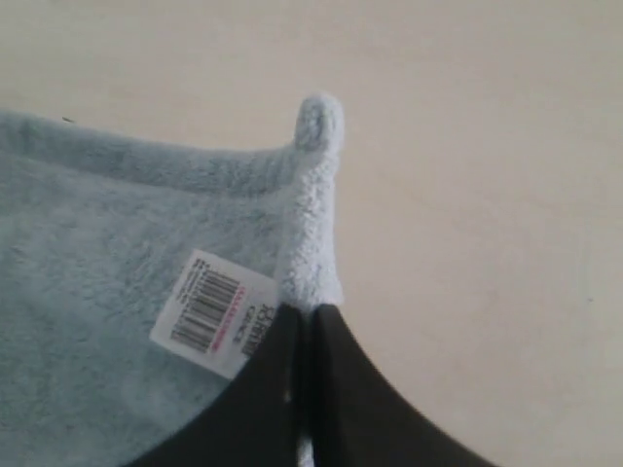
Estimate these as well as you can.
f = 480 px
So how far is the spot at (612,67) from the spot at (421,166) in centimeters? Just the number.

13.3

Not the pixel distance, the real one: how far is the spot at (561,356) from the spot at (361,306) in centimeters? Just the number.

11.4

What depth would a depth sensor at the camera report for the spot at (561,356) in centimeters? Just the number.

26.4

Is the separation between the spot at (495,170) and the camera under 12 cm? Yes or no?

No.

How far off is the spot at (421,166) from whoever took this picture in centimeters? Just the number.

26.4

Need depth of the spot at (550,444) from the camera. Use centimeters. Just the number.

25.9

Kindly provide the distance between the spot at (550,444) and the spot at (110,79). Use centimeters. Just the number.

30.2

